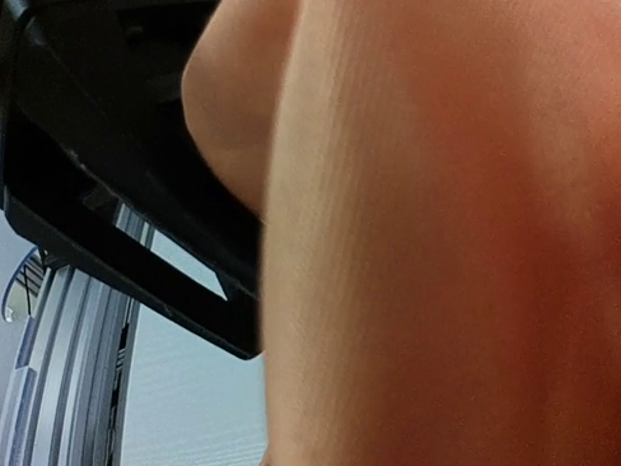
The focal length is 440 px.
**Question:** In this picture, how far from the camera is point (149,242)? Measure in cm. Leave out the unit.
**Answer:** 31.7

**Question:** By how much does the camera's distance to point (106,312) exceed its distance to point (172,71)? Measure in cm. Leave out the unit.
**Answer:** 19.2

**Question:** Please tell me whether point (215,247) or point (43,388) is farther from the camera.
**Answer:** point (43,388)

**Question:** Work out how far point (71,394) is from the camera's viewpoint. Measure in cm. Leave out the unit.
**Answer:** 23.2

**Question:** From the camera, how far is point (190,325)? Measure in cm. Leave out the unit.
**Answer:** 10.4

